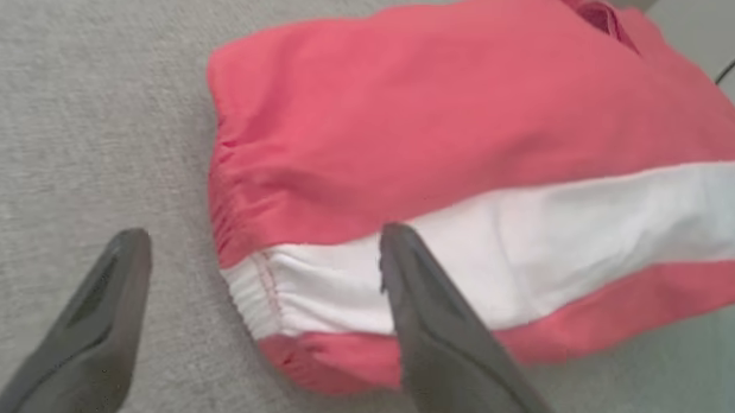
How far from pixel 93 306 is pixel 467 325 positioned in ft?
0.18

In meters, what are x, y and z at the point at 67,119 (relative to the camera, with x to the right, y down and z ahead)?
(-0.084, -0.025, 0.152)

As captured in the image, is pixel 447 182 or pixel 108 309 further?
pixel 447 182

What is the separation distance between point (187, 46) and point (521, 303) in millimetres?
138

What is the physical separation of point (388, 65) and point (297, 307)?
0.08 metres

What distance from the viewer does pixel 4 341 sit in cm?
11.3

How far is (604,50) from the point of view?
0.22 metres

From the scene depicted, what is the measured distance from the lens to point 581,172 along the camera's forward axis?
18.4 cm

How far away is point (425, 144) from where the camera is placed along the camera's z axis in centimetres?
16.0

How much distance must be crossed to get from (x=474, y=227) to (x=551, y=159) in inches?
1.41

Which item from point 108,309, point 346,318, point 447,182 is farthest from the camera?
point 447,182

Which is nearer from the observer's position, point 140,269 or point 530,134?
point 140,269

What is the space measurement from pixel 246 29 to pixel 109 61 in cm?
6.5

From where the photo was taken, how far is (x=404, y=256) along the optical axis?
0.10 metres

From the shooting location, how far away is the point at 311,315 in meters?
0.13

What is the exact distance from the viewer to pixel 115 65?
0.17 meters

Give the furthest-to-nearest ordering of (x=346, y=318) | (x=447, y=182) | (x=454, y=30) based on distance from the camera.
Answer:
(x=454, y=30)
(x=447, y=182)
(x=346, y=318)

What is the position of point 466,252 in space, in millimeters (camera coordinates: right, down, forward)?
(25, 12, 156)

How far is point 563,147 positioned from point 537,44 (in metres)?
0.04

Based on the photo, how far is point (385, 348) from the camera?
132 mm

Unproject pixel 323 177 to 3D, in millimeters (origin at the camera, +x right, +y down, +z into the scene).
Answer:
(-11, -7, 144)

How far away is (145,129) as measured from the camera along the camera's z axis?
0.17 metres

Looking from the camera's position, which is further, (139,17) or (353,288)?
(139,17)
